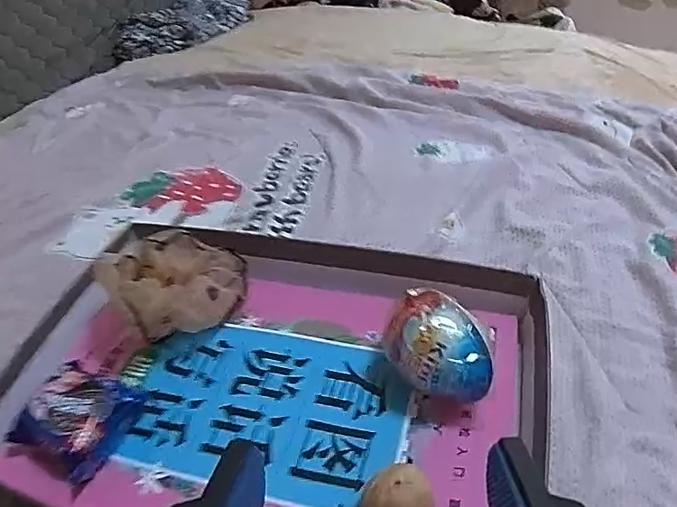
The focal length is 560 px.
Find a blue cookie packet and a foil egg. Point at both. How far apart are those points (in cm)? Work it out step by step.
Blue cookie packet: pixel (74, 413), depth ≈ 25.9 cm
Foil egg: pixel (441, 344), depth ≈ 28.0 cm
Difference in the image plane ≈ 19.7 cm
Depth difference = 28.0 − 25.9 = 2.1 cm
Distance = √(difference in the image plane² + depth difference²) = √(19.7² + 2.1²) = 19.8 cm
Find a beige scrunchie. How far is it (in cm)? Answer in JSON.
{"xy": [173, 281], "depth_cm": 33.2}
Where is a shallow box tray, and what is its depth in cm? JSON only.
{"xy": [525, 402], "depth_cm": 30.4}
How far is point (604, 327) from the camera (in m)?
0.358
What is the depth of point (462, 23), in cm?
124.8
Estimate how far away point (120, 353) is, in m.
0.330
